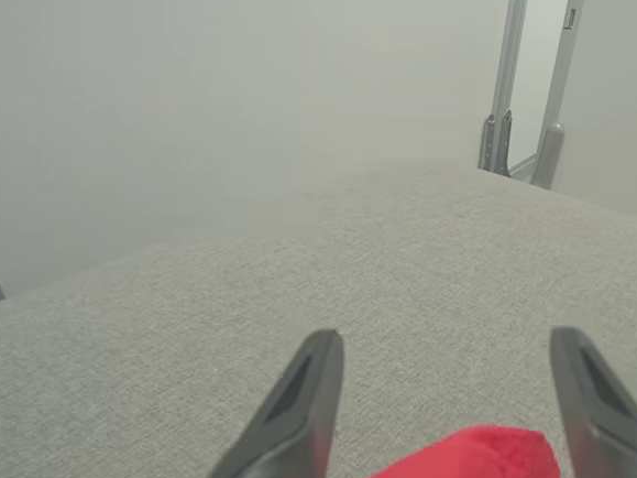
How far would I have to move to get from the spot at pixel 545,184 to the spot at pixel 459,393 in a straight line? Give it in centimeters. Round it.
102 cm.

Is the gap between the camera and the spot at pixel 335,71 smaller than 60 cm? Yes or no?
No.

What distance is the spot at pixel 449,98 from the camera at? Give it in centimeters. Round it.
107 cm.

